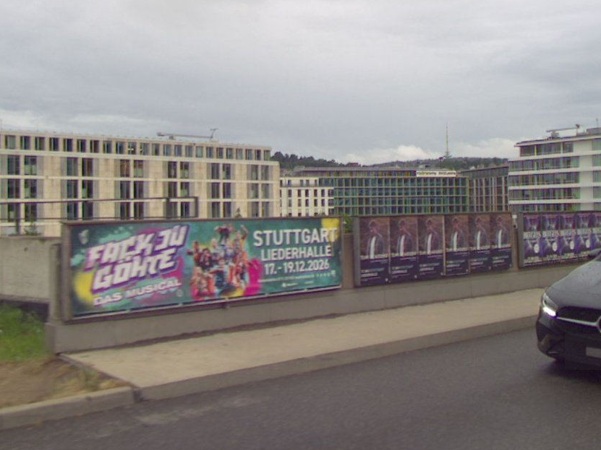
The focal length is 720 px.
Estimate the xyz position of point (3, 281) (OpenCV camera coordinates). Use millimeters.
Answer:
(-4120, 751, 9753)

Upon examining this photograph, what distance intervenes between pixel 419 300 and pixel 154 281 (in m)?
4.22

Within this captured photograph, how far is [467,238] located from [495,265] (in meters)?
0.94

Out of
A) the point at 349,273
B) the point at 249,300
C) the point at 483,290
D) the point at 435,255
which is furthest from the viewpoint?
the point at 483,290

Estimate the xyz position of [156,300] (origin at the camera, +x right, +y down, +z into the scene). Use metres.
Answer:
(-1.43, 0.71, 7.06)

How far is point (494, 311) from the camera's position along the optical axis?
911 cm

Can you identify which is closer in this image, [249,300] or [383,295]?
[249,300]

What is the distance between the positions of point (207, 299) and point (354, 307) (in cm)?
225

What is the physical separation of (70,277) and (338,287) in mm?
3627

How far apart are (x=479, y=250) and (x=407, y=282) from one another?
1.64m

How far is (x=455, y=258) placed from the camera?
10.6 metres

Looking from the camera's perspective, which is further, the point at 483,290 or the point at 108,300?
the point at 483,290

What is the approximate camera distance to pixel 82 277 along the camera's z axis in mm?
6593

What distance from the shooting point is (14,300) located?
870 cm

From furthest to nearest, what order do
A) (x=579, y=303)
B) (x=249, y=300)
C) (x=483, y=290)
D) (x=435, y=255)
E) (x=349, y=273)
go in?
(x=483, y=290)
(x=435, y=255)
(x=349, y=273)
(x=249, y=300)
(x=579, y=303)

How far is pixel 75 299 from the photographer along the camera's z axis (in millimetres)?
6518

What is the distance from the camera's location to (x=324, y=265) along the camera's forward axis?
878 centimetres

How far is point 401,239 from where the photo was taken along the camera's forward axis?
972 cm

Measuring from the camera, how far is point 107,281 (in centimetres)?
678

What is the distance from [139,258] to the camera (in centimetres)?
702

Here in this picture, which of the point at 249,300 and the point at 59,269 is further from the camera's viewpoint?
the point at 249,300

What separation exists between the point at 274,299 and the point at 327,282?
807mm

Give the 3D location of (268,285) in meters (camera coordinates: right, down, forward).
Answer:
(-0.37, 0.66, 8.15)
